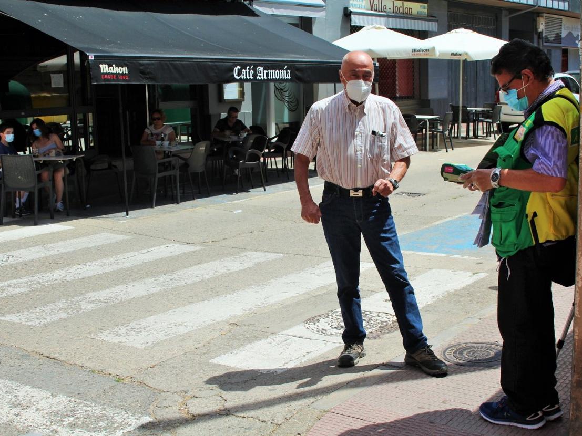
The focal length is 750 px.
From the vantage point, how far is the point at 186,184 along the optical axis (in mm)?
15353

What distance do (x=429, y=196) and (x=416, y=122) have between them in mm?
6379

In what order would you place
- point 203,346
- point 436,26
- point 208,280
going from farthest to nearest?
1. point 436,26
2. point 208,280
3. point 203,346

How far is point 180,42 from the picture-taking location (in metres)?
13.5

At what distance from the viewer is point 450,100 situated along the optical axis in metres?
28.1

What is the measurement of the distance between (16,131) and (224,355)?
1025 centimetres

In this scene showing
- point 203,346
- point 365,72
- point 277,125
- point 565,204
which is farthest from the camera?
point 277,125

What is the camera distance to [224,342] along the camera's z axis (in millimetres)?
5837

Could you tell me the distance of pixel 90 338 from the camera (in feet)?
19.8

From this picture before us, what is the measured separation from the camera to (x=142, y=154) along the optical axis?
41.1 feet

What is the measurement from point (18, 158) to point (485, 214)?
8630 mm

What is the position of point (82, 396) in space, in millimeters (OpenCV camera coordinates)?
(-1343, 1155, 4835)

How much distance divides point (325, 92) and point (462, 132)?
256 inches

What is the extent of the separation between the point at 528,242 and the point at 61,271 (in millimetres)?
5956

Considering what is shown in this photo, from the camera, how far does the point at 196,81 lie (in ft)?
40.9

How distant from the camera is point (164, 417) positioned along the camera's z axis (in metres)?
4.50

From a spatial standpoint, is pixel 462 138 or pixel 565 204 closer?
pixel 565 204

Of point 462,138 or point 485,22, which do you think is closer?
point 462,138

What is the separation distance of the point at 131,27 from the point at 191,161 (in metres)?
2.73

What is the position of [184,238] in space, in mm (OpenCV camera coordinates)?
(-1412, 276, 9975)

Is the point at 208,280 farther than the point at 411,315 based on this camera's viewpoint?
Yes

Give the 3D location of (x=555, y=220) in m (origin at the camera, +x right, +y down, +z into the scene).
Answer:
(1.29, 0.01, 3.66)

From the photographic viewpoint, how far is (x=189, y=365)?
538 cm
